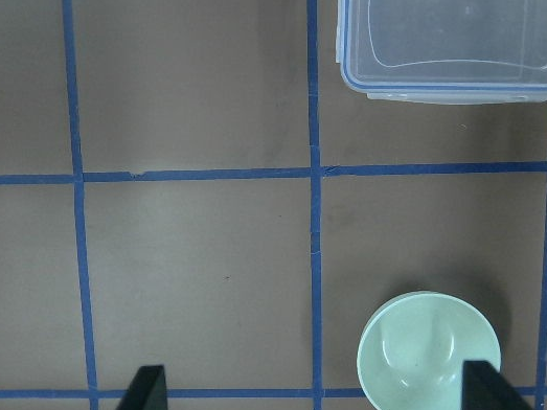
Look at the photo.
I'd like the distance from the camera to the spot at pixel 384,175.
roughly 50.1 centimetres
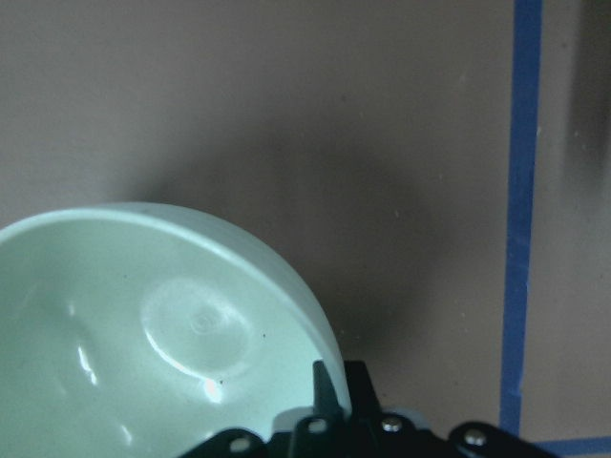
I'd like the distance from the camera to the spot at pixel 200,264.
roughly 17.1 centimetres
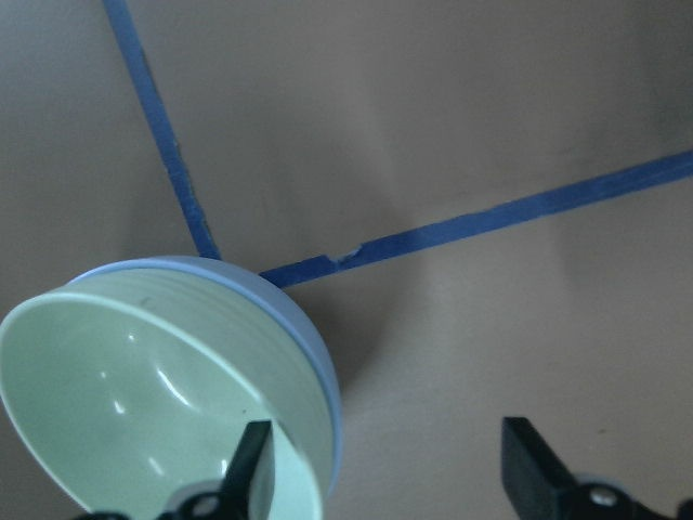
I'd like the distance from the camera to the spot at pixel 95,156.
roughly 23.9 centimetres
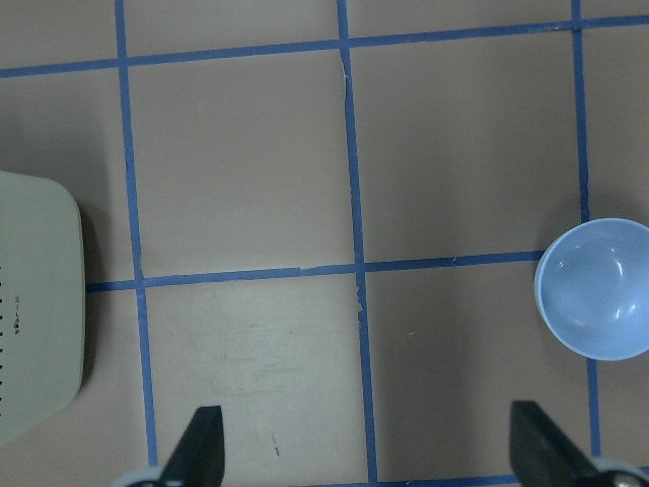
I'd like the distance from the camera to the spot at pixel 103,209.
roughly 52.3 centimetres
